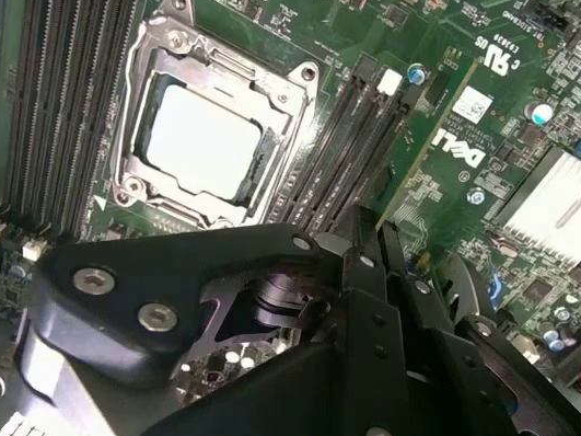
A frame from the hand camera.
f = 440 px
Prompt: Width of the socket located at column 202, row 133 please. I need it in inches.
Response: 3

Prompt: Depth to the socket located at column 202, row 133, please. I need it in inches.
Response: 7

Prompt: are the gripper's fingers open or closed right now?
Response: they look closed

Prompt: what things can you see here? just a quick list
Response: green dell circuit board, cpu, memory slots, heatsink, black gripper

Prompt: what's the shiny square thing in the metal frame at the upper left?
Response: a cpu in its socket

